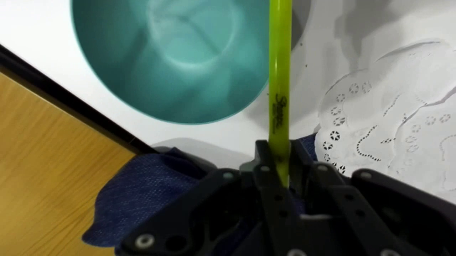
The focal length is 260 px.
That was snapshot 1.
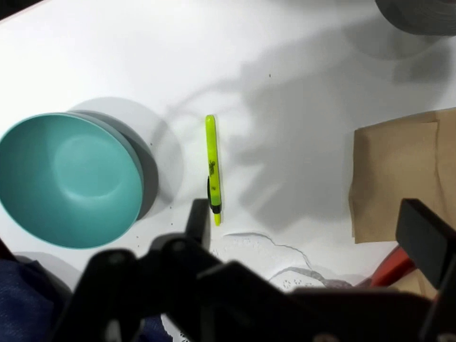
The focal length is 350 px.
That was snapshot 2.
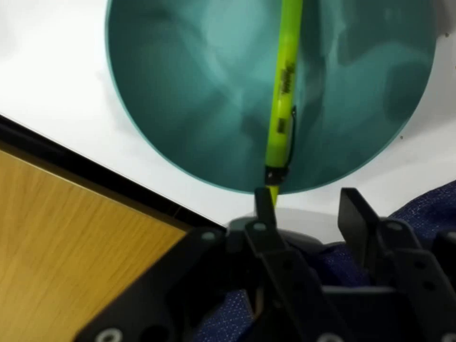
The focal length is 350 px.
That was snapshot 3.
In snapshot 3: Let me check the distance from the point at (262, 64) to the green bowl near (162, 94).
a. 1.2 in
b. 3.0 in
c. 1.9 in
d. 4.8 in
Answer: b. 3.0 in
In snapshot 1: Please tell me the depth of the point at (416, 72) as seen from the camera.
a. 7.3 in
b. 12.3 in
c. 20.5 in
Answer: b. 12.3 in
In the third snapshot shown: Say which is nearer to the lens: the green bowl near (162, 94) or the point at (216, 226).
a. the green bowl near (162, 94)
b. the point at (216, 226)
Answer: a. the green bowl near (162, 94)
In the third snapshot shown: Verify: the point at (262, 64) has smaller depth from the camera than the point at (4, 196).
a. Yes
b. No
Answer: a. Yes
